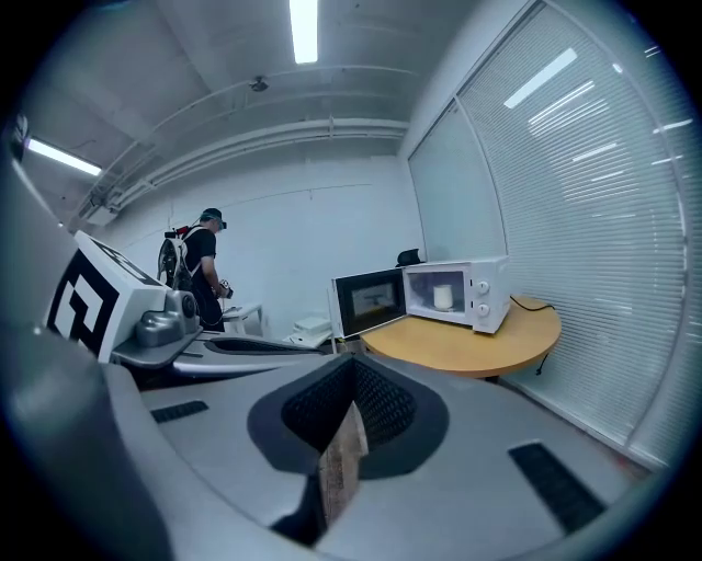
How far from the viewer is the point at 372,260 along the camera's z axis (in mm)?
2268

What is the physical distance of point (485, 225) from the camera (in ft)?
3.592

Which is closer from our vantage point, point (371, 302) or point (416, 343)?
point (416, 343)

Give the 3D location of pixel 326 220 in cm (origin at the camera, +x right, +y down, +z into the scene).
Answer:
(-37.1, -77.0, 220.9)

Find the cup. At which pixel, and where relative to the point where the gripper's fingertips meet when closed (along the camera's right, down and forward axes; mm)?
(443,298), offset (409, 46, 575)

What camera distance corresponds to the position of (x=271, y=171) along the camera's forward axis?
2.105 meters

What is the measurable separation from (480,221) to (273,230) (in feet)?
7.840

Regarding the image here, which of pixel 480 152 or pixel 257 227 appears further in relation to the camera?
pixel 257 227

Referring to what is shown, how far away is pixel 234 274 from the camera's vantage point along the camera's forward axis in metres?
2.087

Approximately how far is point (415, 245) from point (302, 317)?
1.887 m

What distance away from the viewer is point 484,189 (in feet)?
3.315

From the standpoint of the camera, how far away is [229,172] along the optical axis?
201.9 cm

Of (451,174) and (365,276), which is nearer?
(365,276)

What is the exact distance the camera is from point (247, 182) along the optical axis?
2.070 metres

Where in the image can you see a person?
[204, 282]

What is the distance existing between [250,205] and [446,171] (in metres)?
2.541

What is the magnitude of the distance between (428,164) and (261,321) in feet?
9.096

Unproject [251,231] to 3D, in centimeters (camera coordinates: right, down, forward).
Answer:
(-144.3, -63.7, 210.7)

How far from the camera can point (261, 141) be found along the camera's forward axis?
163.5 cm
